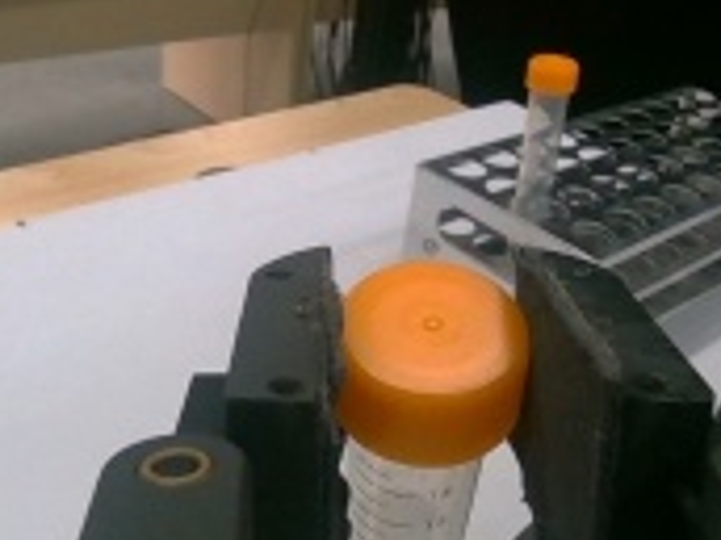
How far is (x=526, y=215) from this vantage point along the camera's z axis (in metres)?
0.388

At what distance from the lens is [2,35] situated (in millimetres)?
1541

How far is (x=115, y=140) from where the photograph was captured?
2.136 m

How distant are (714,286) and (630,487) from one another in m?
0.422

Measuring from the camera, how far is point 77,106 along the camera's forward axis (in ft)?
7.493

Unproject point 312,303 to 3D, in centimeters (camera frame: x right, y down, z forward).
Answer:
(-0.5, 0.4, 9.6)

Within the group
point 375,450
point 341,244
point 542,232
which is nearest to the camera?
point 375,450

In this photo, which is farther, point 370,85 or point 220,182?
point 370,85

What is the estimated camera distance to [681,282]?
44.8cm

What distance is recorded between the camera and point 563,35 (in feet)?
4.686

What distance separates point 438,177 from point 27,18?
1351mm

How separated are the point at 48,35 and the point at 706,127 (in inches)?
53.25

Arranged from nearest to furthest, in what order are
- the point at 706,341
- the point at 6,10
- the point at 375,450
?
the point at 375,450, the point at 706,341, the point at 6,10

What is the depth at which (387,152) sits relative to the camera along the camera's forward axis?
23.99 inches

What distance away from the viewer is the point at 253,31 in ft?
6.034

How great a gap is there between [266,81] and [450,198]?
1.587m

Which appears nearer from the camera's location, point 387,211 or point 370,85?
point 387,211

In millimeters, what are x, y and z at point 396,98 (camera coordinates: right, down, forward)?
(28, -139, 748)

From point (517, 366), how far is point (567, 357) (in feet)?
0.036

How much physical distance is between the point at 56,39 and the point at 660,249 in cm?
142.5

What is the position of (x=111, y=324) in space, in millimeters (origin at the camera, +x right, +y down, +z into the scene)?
(-113, 25, 406)

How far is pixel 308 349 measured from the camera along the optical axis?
0.282ft

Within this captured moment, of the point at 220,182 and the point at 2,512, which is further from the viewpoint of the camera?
the point at 220,182
